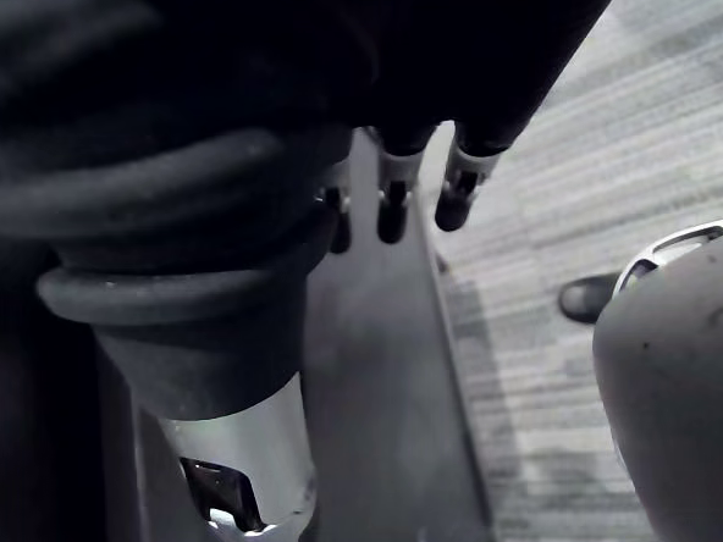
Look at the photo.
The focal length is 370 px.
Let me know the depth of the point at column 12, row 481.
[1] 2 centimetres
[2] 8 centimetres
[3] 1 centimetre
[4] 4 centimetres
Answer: 2
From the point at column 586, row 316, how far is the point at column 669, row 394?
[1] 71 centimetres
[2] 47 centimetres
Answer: 2
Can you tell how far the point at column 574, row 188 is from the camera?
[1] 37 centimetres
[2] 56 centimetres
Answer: 2
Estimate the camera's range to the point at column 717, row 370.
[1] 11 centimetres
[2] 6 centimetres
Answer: 1
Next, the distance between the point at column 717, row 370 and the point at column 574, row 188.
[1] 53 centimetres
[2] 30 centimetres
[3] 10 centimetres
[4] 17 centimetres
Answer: 1
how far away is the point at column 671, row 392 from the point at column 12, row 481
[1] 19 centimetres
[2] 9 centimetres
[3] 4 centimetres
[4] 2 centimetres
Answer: 1
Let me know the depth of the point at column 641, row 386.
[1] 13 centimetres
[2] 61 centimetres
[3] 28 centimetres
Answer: 1
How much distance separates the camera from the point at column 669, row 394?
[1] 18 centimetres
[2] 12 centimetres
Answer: 2
